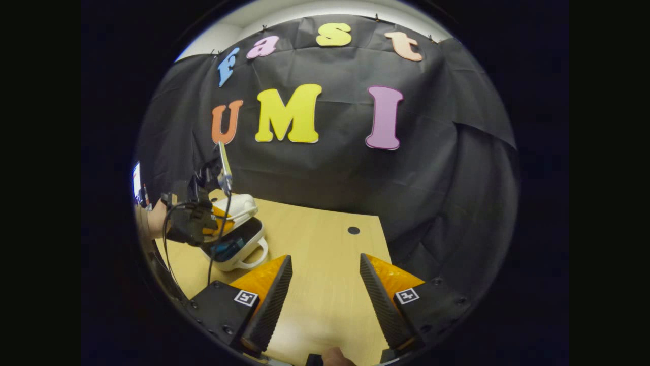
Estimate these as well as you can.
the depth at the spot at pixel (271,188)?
approximately 87.1 centimetres
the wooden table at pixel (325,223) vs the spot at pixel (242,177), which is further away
the spot at pixel (242,177)
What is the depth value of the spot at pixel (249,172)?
approximately 85.3 centimetres
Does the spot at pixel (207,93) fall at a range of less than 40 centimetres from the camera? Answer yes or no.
no
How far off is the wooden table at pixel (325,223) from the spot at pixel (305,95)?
approximately 68.3 centimetres
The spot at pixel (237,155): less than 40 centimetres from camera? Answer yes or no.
no
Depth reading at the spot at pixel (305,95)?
approximately 62.5 centimetres
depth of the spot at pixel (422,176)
approximately 69.7 centimetres
